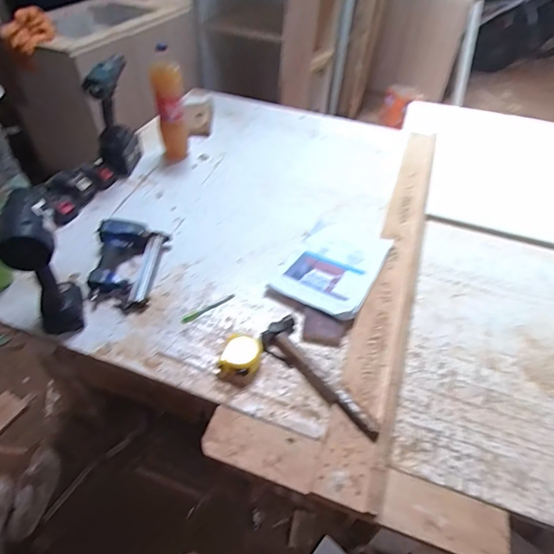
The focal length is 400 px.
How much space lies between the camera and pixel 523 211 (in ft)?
4.367

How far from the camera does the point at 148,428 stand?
1.499 meters

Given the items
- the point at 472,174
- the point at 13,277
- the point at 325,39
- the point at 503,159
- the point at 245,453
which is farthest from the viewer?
the point at 325,39

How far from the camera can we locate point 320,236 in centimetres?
105.7

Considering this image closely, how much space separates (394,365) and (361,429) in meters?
0.148

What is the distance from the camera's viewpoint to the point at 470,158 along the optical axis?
4.954 feet

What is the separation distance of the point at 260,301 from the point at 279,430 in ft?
0.953

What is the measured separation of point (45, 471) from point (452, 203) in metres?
1.681

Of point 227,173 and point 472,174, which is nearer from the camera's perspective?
point 227,173

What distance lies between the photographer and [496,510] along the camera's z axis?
0.623 m

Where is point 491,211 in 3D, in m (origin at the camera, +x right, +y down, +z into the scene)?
(0.703, -0.215, 1.303)

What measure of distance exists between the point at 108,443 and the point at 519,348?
1387mm

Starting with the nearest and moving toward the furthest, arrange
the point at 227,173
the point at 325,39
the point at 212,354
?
the point at 212,354 → the point at 227,173 → the point at 325,39

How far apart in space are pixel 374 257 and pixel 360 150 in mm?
593

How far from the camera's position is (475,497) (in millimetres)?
635

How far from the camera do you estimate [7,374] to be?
1.725 m

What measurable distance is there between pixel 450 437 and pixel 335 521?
0.799 meters

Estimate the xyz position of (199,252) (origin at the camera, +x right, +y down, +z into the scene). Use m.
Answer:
(-0.193, -0.060, 0.996)

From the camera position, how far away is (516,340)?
85.6cm

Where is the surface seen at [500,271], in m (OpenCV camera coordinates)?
(0.565, -0.013, 1.009)

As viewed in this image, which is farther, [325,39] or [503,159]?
[325,39]

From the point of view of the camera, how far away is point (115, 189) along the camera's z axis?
1.186 meters

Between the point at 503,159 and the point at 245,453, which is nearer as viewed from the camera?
the point at 245,453
